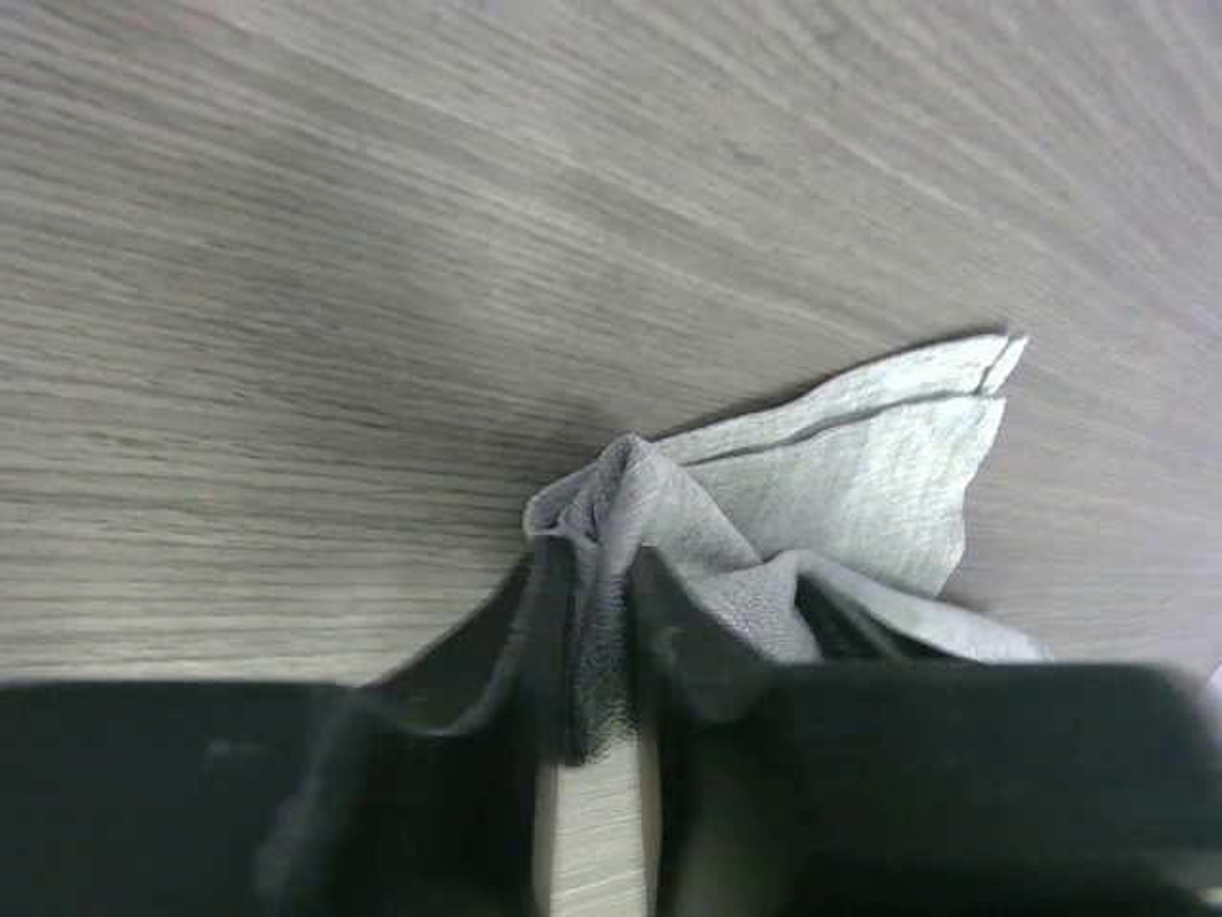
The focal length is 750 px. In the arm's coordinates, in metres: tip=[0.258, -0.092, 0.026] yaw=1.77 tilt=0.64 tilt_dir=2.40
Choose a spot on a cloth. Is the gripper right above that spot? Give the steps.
Cloth: pixel (837, 486)
Spot straight below the gripper: (556, 514)
Error right in the image ≈ 0.085 m
Error up in the image ≈ -0.018 m, after correcting for the viewing angle (in raw pixels, the point is above the landing spot)
Image right, in the arm's axes = (cos(yaw), sin(yaw)) = (cos(1.77), sin(1.77)) = (-0.198, 0.980)
Image up, in the arm's axes = (-sin(yaw), cos(yaw)) = (-0.980, -0.198)
Move = error right × image right + error up × image up = 0.085 × (-0.198, 0.980) + (-0.018) × (-0.980, -0.198) = (0.001, 0.087) m
Target = tip + move = (0.258, -0.092) + (0.001, 0.087) = (0.259, -0.005) m
Distance to move = √(0.001² + 0.087²) = 0.087 m
Lined up (within 0.02 m)? 0.087 ≥ 0.02, so no
